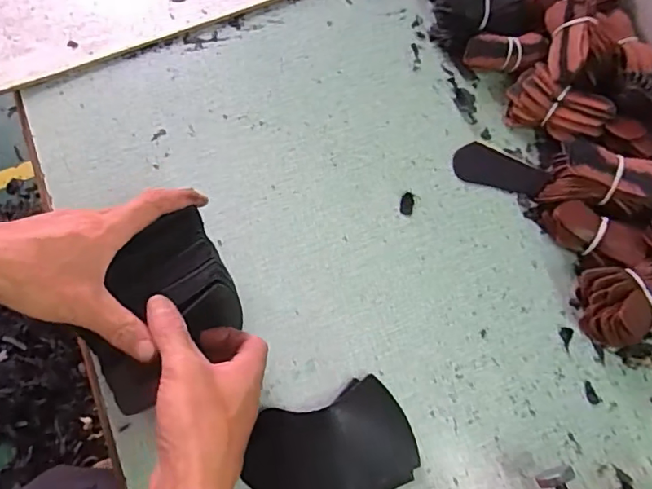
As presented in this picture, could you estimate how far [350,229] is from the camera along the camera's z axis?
17.65 inches

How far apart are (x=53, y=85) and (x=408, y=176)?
33.9 centimetres

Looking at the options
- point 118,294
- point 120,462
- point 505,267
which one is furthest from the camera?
point 505,267

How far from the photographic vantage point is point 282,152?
0.46m

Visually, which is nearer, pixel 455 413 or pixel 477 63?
pixel 455 413

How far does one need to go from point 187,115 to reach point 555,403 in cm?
39.0

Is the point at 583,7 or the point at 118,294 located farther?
the point at 583,7

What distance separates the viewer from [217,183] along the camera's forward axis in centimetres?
44.9

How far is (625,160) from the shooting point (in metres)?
0.44

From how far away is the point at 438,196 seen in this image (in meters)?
0.46

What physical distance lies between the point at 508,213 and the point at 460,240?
4.9 centimetres

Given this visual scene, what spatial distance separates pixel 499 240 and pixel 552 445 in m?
0.16

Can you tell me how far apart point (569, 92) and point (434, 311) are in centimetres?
21.8

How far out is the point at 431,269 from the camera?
44.4 centimetres

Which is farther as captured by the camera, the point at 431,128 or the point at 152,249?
the point at 431,128

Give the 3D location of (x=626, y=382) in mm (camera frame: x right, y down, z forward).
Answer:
(230, 107, 428)

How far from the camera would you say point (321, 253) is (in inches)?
17.36

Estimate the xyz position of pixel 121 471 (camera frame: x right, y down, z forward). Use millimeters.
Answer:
(-154, 171, 376)

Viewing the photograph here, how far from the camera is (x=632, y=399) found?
425mm

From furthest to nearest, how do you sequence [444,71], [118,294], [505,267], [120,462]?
[444,71] → [505,267] → [120,462] → [118,294]

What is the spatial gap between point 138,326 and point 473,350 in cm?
26.1

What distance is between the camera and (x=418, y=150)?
474 mm

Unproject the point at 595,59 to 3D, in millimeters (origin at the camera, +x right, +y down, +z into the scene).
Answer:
(216, -150, 445)
